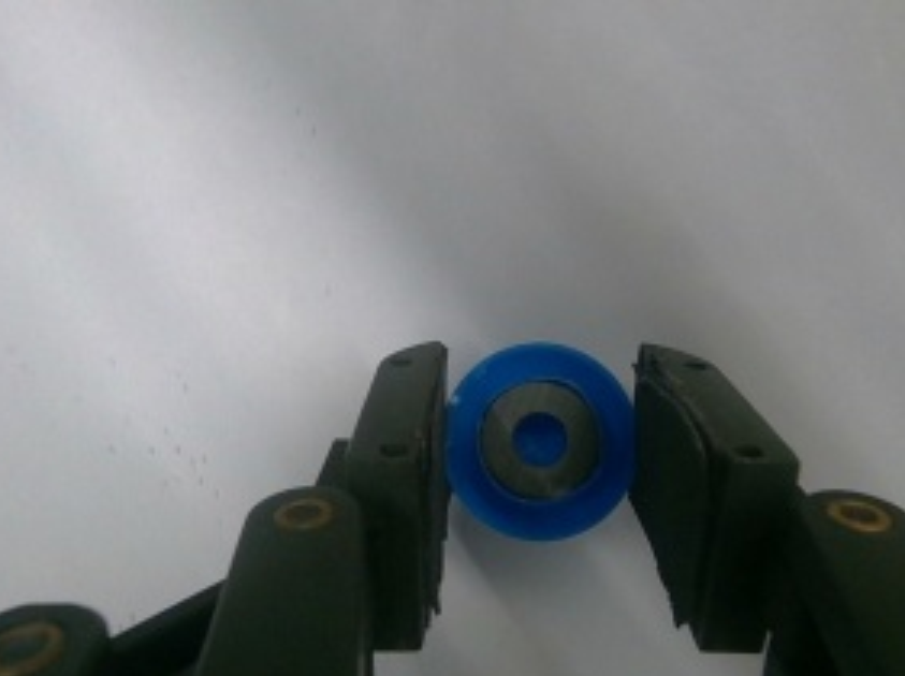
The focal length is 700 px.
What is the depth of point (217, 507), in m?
0.117
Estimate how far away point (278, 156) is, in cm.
12.7
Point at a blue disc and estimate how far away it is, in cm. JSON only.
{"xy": [539, 503], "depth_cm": 8.8}
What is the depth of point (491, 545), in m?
0.120
